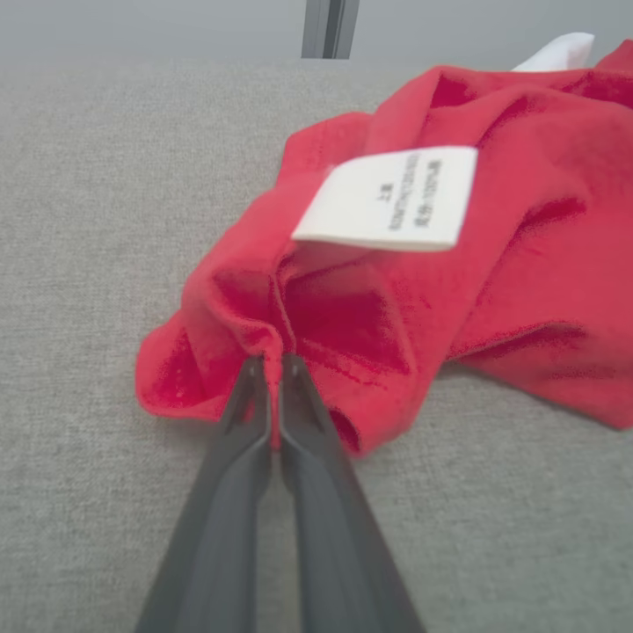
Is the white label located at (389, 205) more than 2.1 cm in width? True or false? True
